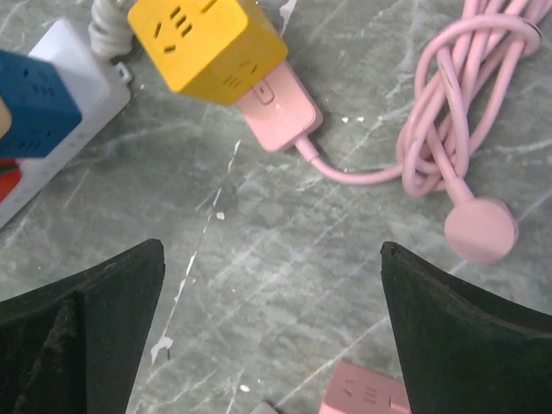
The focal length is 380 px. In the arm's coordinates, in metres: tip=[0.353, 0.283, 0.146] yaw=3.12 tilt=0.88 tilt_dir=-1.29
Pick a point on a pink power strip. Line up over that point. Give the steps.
Pink power strip: at (365, 392)
Where the gripper would land: (341, 219)
Offset right in the image ≈ 0.022 m
Offset up in the image ≈ -0.112 m
Image right, in the arm's axes = (cos(yaw), sin(yaw)) = (cos(3.12), sin(3.12)) = (-1.000, 0.022)
Image up, in the arm's axes = (-sin(yaw), cos(yaw)) = (-0.022, -1.000)
Move = offset right × image right + offset up × image up = 0.022 × (-1.000, 0.022) + (-0.112) × (-0.022, -1.000) = (-0.020, 0.112) m
Goal = tip + move = (0.353, 0.283) + (-0.020, 0.112) = (0.333, 0.395) m
Distance to move = √((-0.020)² + 0.112²) = 0.114 m
Lined up before moving (within 0.02 m)? 0.114 ≥ 0.02, so no
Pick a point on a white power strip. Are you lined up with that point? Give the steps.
White power strip: at (96, 80)
Where the gripper would land: (341, 219)
Offset right in the image ≈ -0.186 m
Offset up in the image ≈ 0.107 m
Image right, in the arm's axes = (cos(yaw), sin(yaw)) = (cos(3.12), sin(3.12)) = (-1.000, 0.022)
Image up, in the arm's axes = (-sin(yaw), cos(yaw)) = (-0.022, -1.000)
Move = offset right × image right + offset up × image up = -0.186 × (-1.000, 0.022) + 0.107 × (-0.022, -1.000) = (0.184, -0.111) m
Goal = tip + move = (0.353, 0.283) + (0.184, -0.111) = (0.537, 0.172) m
Distance to move = √(0.184² + (-0.111)²) = 0.215 m
Lined up (within 0.02 m)? 0.215 ≥ 0.02, so no
